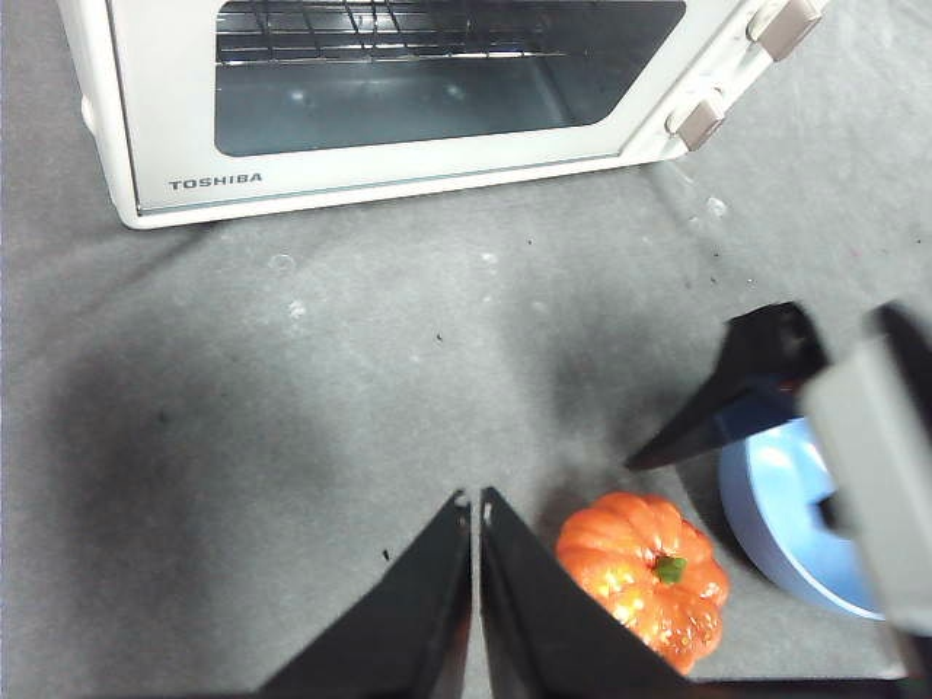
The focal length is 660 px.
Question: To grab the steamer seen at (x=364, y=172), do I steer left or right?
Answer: Left.

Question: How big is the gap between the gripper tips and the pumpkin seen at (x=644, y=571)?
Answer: 19.3 cm.

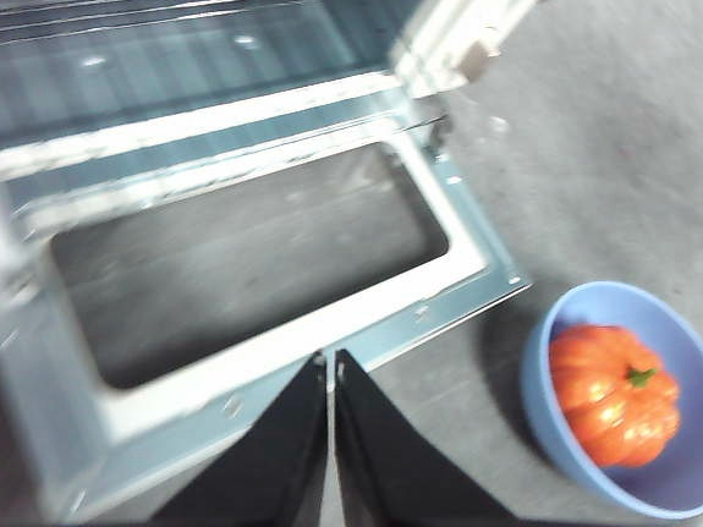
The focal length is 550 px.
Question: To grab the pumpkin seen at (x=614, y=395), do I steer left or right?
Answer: Right.

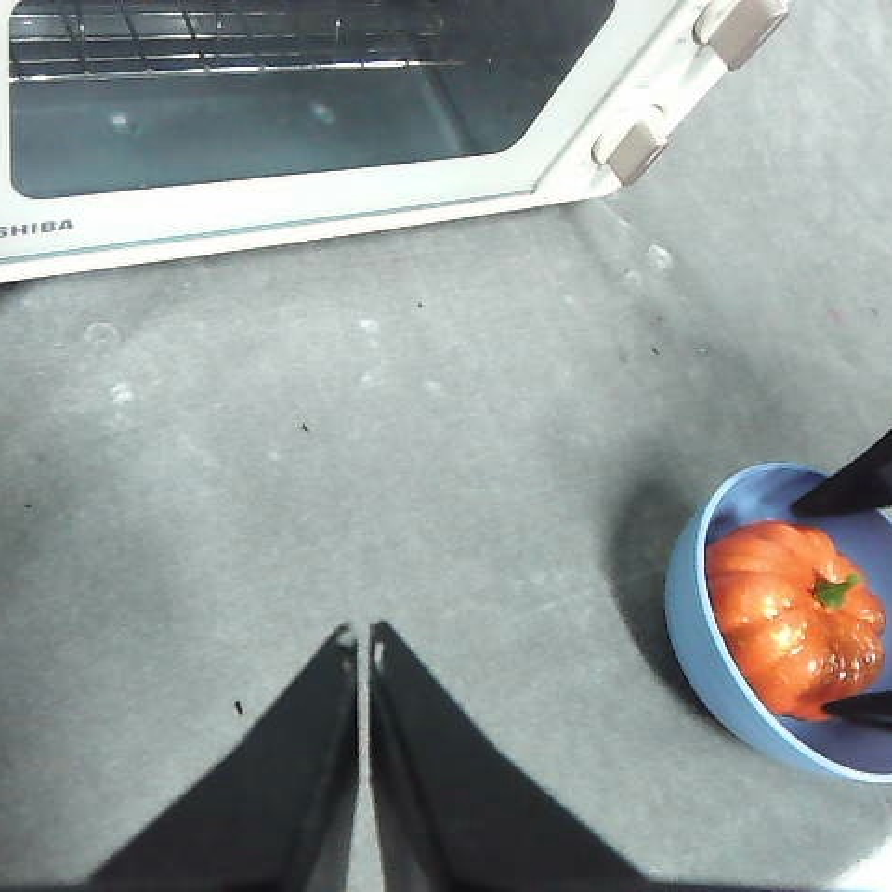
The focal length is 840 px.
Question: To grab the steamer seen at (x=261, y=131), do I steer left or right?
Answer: Left.

